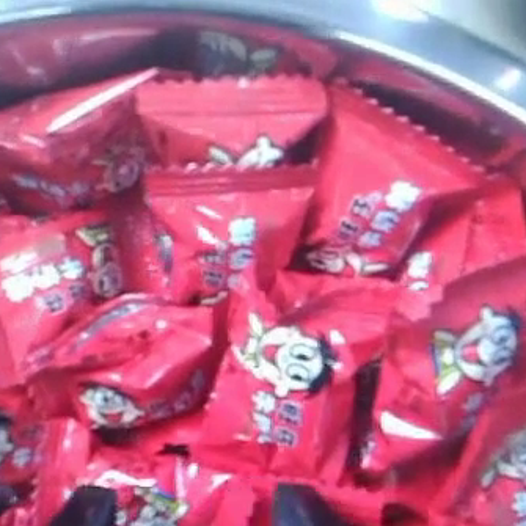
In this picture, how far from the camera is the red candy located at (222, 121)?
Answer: About 12.3 cm.
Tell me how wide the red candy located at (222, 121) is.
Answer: Approximately 1.3 cm.
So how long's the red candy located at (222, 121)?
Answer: around 2.9 cm
